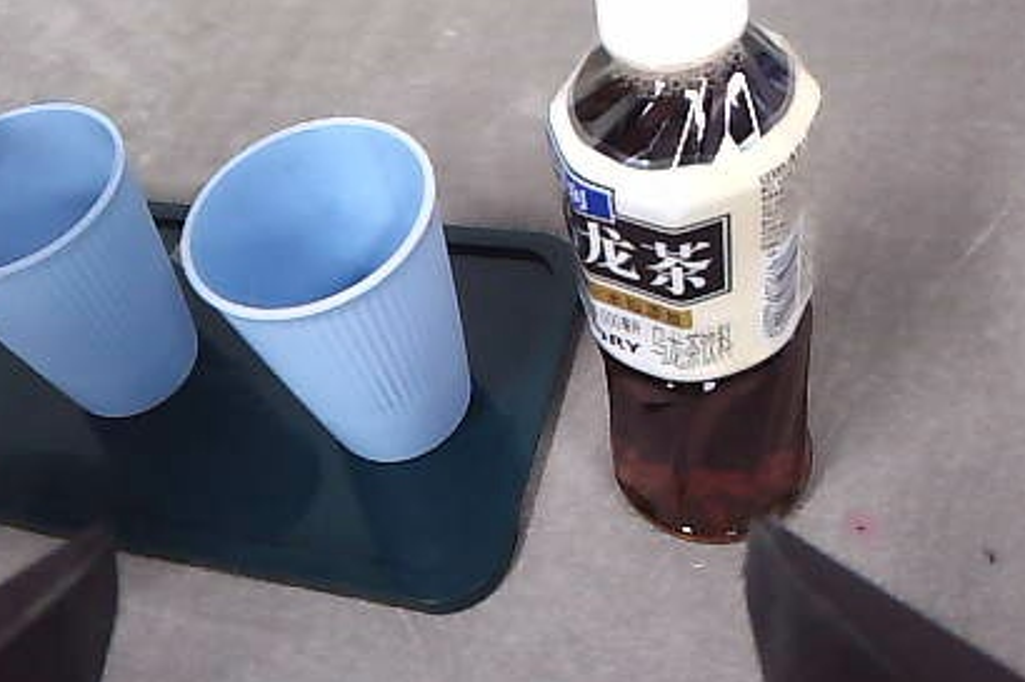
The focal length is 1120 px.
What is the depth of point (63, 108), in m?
0.40
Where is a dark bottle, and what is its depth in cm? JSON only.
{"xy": [678, 121], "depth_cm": 24.0}
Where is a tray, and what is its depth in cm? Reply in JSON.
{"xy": [223, 480], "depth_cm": 41.7}
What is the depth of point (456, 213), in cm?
48.0
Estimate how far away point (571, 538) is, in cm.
37.8
